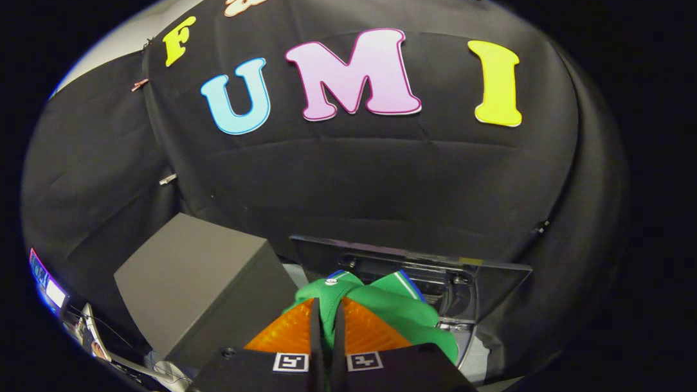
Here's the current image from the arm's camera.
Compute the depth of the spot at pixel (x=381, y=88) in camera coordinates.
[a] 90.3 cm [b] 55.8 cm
b
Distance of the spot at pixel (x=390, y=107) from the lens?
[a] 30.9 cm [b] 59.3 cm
b
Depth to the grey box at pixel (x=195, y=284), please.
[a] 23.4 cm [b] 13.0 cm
a
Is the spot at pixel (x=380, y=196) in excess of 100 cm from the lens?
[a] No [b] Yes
a
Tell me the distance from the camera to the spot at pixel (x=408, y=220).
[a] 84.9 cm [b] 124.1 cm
a
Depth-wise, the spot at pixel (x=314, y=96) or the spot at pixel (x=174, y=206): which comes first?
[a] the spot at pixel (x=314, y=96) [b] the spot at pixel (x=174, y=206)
a
